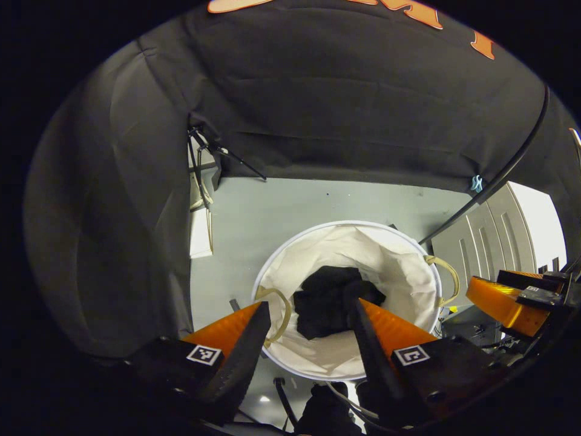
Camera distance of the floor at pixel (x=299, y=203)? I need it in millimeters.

1042 millimeters

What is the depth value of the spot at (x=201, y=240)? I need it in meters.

0.894 meters

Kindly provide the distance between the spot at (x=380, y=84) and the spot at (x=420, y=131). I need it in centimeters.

32.2 centimeters

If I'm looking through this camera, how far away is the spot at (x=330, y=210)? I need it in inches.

40.1 inches

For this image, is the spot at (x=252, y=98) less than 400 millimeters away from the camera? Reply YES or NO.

NO

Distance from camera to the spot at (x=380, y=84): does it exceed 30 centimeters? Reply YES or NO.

YES

